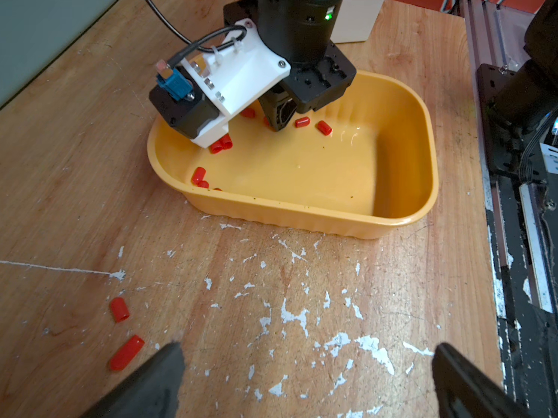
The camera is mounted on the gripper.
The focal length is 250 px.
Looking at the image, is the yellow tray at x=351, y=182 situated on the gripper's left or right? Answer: Right.
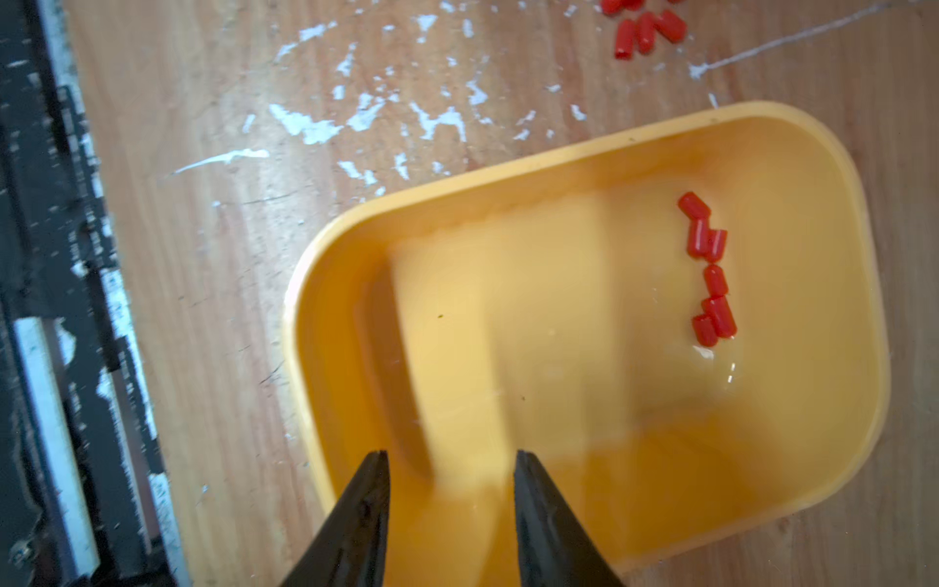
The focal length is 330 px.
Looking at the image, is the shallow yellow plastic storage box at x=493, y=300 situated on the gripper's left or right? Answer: Right.
